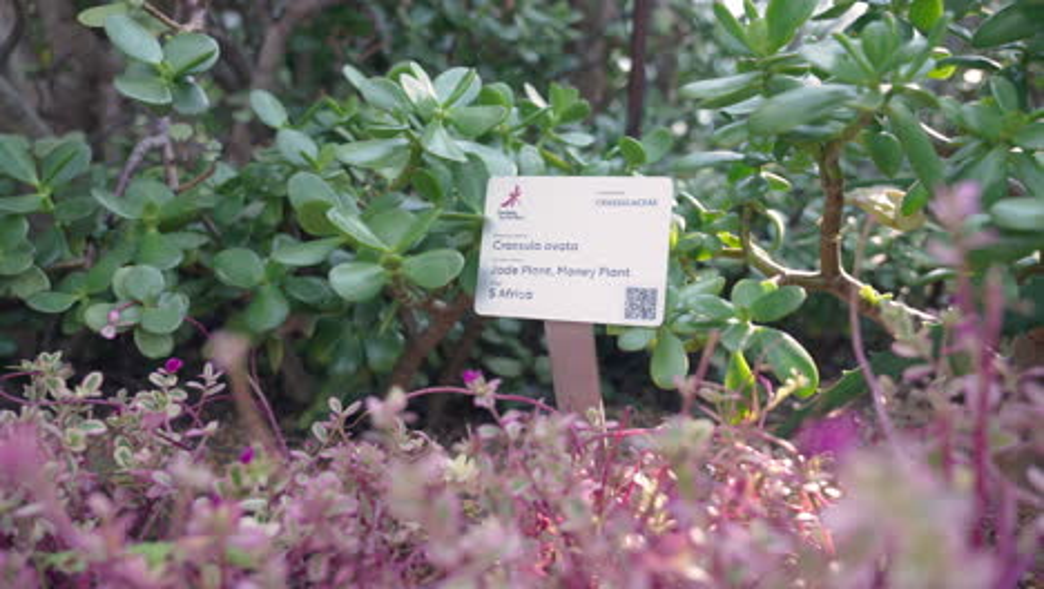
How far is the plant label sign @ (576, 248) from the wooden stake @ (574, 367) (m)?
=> 0.086 m
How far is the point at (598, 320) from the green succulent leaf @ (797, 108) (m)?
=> 0.223 m
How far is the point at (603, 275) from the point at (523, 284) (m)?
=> 0.060 m
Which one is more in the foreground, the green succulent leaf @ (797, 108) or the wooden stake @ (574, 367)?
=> the green succulent leaf
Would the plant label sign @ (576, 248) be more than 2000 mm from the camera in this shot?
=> no
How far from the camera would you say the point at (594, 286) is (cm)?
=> 95.3 cm
